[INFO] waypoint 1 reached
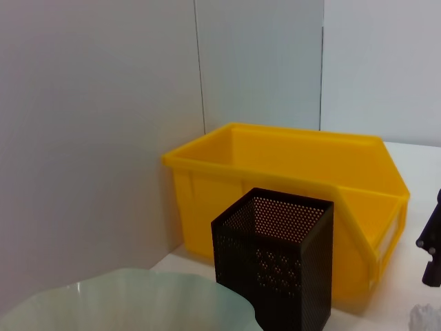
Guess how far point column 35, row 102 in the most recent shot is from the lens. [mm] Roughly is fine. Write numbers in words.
Three hundred fifteen millimetres.

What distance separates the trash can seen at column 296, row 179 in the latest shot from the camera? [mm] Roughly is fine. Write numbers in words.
Three hundred fifty millimetres.

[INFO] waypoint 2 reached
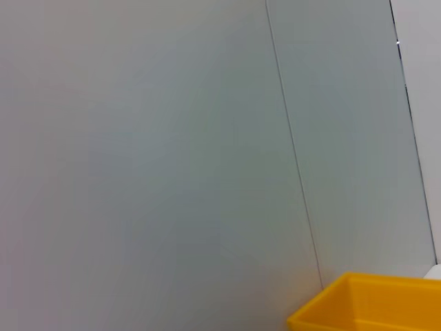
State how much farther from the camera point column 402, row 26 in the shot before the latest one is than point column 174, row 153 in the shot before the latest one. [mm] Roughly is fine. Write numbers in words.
Two hundred eighty-three millimetres.

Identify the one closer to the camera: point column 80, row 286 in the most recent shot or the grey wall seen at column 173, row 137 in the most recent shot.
Point column 80, row 286 in the most recent shot.

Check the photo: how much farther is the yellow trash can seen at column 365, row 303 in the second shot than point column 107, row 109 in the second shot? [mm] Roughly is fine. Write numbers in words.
One hundred ninety-three millimetres.

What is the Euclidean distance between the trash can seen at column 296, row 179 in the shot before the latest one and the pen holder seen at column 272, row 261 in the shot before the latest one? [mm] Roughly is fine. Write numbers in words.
Eighty-four millimetres.

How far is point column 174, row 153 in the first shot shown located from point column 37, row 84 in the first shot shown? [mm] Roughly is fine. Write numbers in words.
One hundred fifty-seven millimetres.

